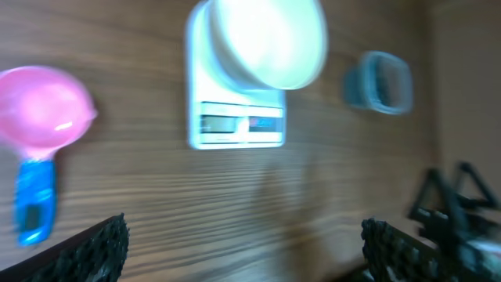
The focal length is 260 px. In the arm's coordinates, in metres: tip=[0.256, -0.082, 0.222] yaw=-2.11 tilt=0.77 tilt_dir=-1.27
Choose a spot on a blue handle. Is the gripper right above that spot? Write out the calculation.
Blue handle: pixel (35, 195)
Going straight down, the gripper lands at: (136, 184)
Error right in the picture ≈ -0.089 m
Error up in the picture ≈ -0.005 m
Picture right, in the arm's axes = (cos(yaw), sin(yaw)) = (cos(-2.11), sin(-2.11)) = (-0.513, -0.858)
Picture up, in the arm's axes = (-sin(yaw), cos(yaw)) = (0.858, -0.513)
Move = error right * picture right + error up * picture up = -0.089 * (-0.513, -0.858) + (-0.005) * (0.858, -0.513) = (0.041, 0.079) m
New position = tip + move = (0.256, -0.082) + (0.041, 0.079) = (0.297, -0.003) m
Length of the move = sqrt(0.041^2 + 0.079^2) = 0.089 m
Lined up (within 0.02 m)? 0.089 >= 0.02, so no
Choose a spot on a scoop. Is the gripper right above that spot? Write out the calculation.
Scoop: pixel (48, 112)
Going straight down, the gripper lands at: (136, 184)
Error right in the picture ≈ -0.086 m
Error up in the picture ≈ 0.073 m
Picture right, in the arm's axes = (cos(yaw), sin(yaw)) = (cos(-2.11), sin(-2.11)) = (-0.513, -0.858)
Picture up, in the arm's axes = (-sin(yaw), cos(yaw)) = (0.858, -0.513)
Move = error right * picture right + error up * picture up = -0.086 * (-0.513, -0.858) + 0.073 * (0.858, -0.513) = (0.107, 0.036) m
New position = tip + move = (0.256, -0.082) + (0.107, 0.036) = (0.363, -0.046) m
Length of the move = sqrt(0.107^2 + 0.036^2) = 0.113 m
Lined up (within 0.02 m)? 0.113 >= 0.02, so no
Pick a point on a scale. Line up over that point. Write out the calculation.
Scale: pixel (236, 112)
Going straight down, the gripper lands at: (136, 184)
Error right in the picture ≈ 0.121 m
Error up in the picture ≈ 0.098 m
Picture right, in the arm's axes = (cos(yaw), sin(yaw)) = (cos(-2.11), sin(-2.11)) = (-0.513, -0.858)
Picture up, in the arm's axes = (-sin(yaw), cos(yaw)) = (0.858, -0.513)
Move = error right * picture right + error up * picture up = 0.121 * (-0.513, -0.858) + 0.098 * (0.858, -0.513) = (0.022, -0.154) m
New position = tip + move = (0.256, -0.082) + (0.022, -0.154) = (0.278, -0.236) m
Length of the move = sqrt(0.022^2 + (-0.154)^2) = 0.156 m
Lined up before the move (within 0.02 m)? 0.156 >= 0.02, so no
